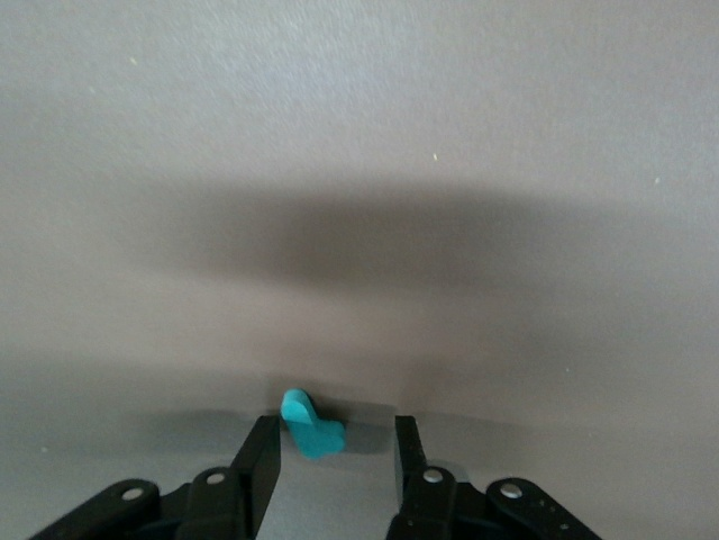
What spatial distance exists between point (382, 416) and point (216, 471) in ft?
0.212

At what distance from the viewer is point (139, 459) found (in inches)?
6.47

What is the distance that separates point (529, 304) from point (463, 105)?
0.070 metres

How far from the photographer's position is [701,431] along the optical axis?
0.168 meters

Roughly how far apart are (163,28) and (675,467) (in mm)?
238

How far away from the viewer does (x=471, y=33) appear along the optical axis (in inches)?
4.87

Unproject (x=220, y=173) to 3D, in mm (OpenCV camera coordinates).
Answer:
(-44, -31, 134)

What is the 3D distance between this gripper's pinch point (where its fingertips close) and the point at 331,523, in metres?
0.041

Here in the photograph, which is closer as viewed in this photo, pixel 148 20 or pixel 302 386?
pixel 148 20

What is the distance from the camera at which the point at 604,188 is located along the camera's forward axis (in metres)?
0.138

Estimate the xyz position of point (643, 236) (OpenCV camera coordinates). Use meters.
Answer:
(0.093, -0.013, 0.143)

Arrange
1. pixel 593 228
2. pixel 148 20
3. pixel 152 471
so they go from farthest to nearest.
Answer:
pixel 152 471, pixel 593 228, pixel 148 20

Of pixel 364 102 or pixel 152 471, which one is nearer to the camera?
pixel 364 102

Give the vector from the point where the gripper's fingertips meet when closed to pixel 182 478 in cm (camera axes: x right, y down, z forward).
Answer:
(-6.0, 1.7, 0.3)

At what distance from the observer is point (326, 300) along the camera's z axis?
147 millimetres

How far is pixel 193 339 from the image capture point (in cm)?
15.0

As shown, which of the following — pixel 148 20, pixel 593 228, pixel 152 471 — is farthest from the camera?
pixel 152 471

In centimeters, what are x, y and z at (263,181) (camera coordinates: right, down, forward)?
(-3.1, -2.9, 13.5)

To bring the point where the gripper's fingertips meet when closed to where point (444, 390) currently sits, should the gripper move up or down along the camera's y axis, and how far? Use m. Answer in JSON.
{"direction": "up", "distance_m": 0.020}

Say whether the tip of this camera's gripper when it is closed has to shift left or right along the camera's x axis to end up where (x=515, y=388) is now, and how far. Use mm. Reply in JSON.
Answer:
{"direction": "right", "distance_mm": 66}

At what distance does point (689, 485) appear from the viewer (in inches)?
6.92

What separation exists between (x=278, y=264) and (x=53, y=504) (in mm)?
134

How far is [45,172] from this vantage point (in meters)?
0.132

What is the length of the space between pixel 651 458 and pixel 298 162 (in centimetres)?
17.6

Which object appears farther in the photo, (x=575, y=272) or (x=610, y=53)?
(x=575, y=272)

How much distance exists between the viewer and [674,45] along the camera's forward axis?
4.97 inches

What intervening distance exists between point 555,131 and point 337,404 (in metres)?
0.117
